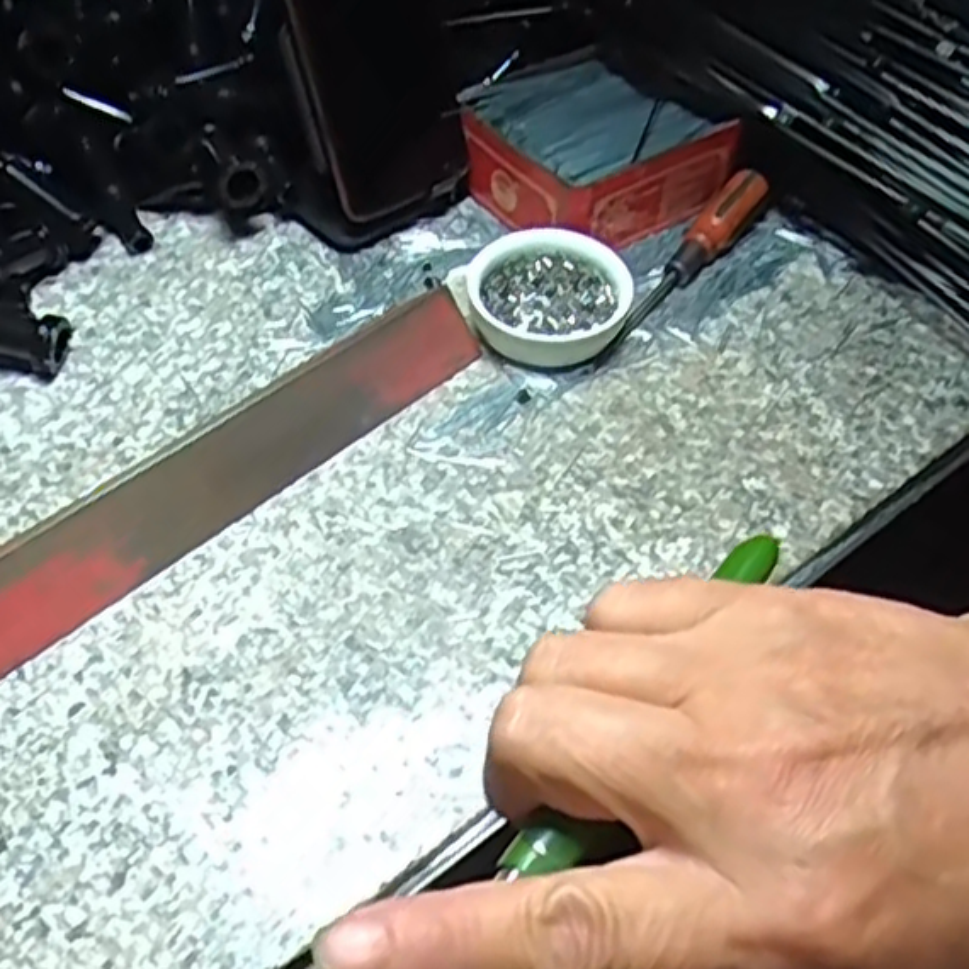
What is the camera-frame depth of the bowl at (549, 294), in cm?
45.6
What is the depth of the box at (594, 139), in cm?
51.4
